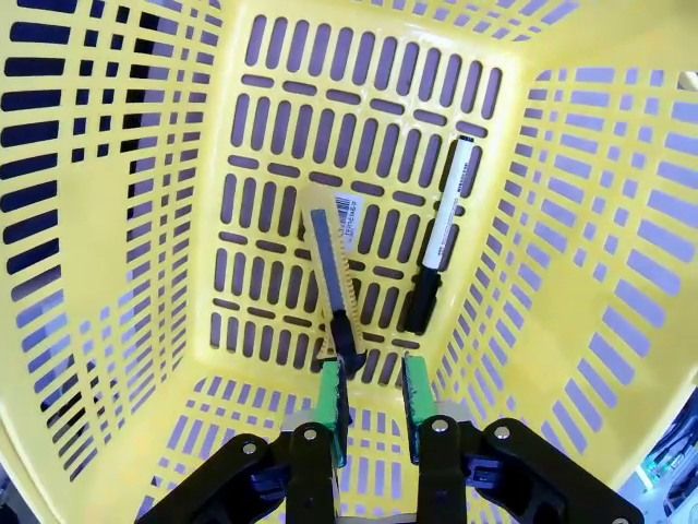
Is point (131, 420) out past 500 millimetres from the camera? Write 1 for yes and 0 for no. 0
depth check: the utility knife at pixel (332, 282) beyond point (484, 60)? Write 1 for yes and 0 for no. 1
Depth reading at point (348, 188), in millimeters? 249 millimetres.
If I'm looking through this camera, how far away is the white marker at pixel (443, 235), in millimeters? 248 millimetres.
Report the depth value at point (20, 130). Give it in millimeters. 96 millimetres.
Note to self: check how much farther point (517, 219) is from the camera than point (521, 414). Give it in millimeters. 40 millimetres.
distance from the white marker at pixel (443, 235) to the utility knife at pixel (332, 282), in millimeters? 80 millimetres.
